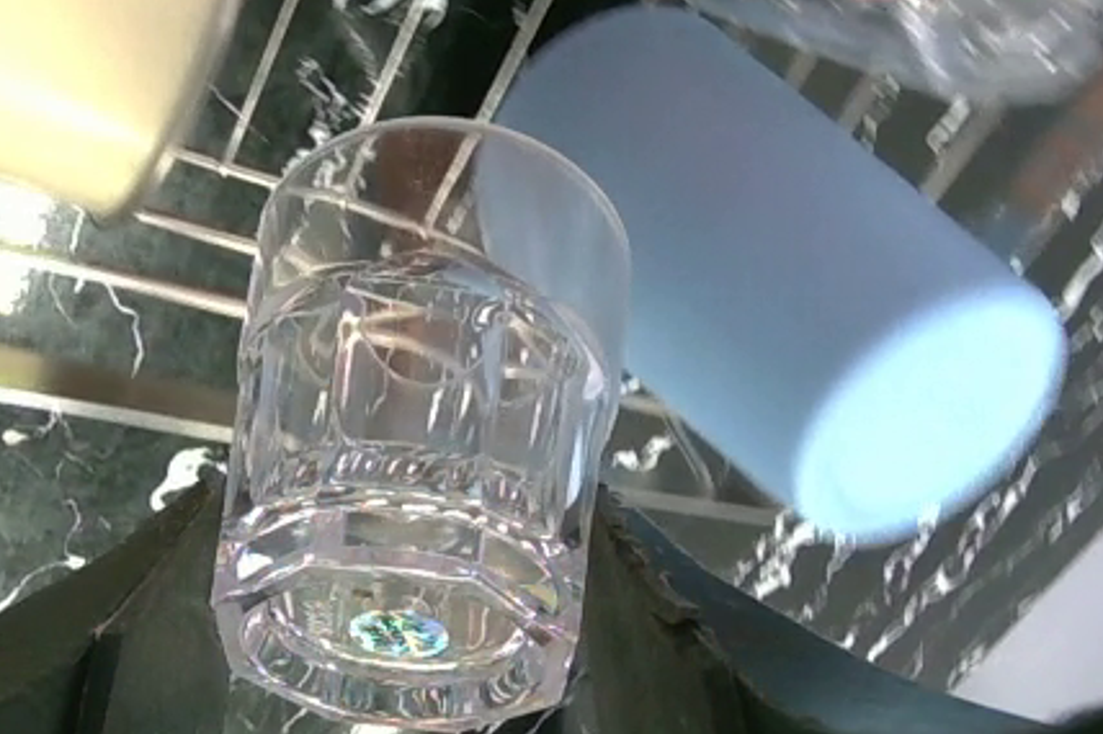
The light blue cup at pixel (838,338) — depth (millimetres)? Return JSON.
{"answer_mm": 178}
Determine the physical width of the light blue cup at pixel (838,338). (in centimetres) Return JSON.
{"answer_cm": 6.6}
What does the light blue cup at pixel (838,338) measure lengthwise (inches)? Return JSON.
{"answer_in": 5.7}
